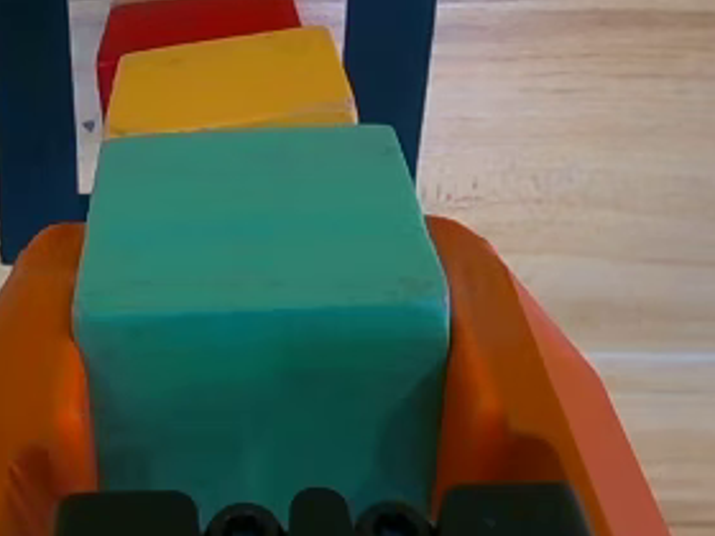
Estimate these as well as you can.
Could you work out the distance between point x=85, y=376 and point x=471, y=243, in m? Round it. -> 0.05
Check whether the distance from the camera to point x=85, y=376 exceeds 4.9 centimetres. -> yes
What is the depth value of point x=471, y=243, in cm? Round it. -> 13
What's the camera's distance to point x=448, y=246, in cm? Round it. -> 13
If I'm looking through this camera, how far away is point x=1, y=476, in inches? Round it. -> 4
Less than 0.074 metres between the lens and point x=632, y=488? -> no
